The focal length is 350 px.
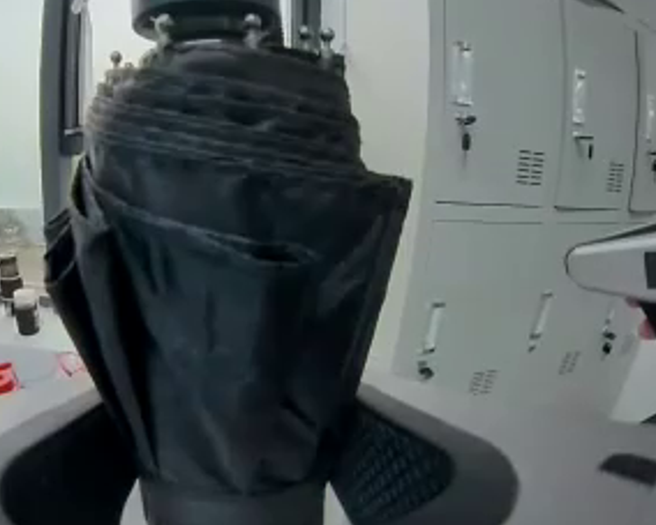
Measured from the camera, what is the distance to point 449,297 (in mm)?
662

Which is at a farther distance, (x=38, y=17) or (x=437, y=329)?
(x=38, y=17)

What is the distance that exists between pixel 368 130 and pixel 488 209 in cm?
31.0

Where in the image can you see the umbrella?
(229,311)

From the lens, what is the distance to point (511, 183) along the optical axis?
627 millimetres

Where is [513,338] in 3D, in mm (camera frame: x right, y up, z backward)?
(399, -167, -754)

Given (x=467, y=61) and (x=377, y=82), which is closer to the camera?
(x=467, y=61)

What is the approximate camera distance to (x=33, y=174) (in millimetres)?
945

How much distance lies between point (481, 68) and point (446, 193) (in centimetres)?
22.0

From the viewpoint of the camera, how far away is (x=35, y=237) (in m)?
1.032

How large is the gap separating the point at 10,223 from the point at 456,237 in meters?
1.478

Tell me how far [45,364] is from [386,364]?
102.4 cm

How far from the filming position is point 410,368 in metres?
0.693

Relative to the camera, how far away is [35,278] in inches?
42.22

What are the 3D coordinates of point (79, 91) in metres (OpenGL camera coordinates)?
(-0.833, 0.584, -0.899)

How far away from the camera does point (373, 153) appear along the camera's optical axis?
749 millimetres

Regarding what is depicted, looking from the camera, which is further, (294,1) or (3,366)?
(294,1)

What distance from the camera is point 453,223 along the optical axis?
614 millimetres
